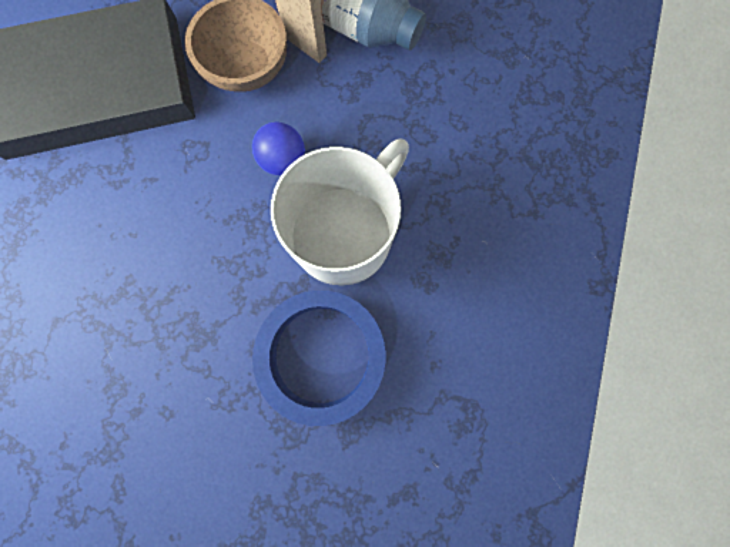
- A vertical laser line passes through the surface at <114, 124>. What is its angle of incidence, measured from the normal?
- 89°.
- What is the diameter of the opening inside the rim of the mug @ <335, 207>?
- 3.3 in.
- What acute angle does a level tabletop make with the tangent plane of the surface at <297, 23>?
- 90°.
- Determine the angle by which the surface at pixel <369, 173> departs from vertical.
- 0°.
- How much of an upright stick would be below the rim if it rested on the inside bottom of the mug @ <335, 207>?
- 2.7 in.
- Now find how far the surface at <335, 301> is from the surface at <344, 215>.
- 3.0 in.
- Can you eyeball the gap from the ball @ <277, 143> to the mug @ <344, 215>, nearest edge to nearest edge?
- 0.9 in.
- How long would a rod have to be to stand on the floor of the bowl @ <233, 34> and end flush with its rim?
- 1.1 in.
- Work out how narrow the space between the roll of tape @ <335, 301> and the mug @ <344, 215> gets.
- 0.3 in.
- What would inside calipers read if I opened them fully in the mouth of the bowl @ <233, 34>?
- 3.0 in.
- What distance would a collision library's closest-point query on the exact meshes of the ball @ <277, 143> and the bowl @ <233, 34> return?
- 1.6 in.
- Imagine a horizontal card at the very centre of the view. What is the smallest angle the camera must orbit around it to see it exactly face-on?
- 10°.
